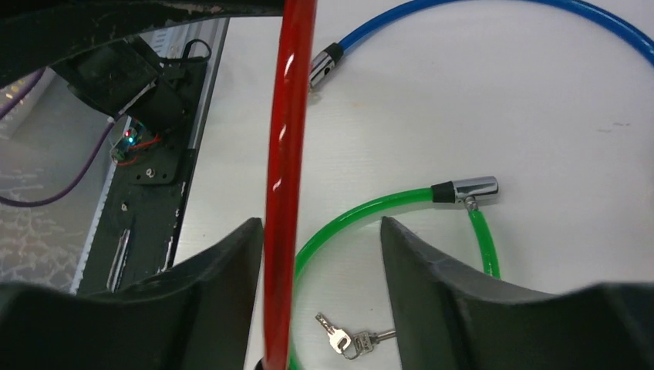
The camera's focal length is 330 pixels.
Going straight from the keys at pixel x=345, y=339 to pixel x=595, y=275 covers 218 millimetres.
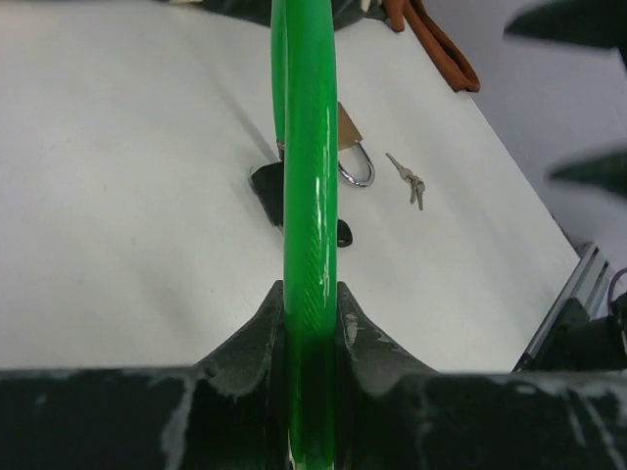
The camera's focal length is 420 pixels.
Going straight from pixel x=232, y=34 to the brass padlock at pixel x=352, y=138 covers 162 millimetres.
